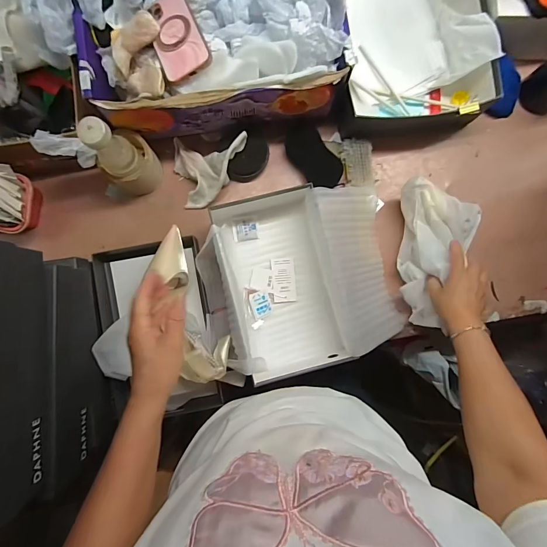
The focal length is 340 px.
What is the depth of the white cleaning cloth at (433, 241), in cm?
59.9
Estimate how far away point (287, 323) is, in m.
0.555
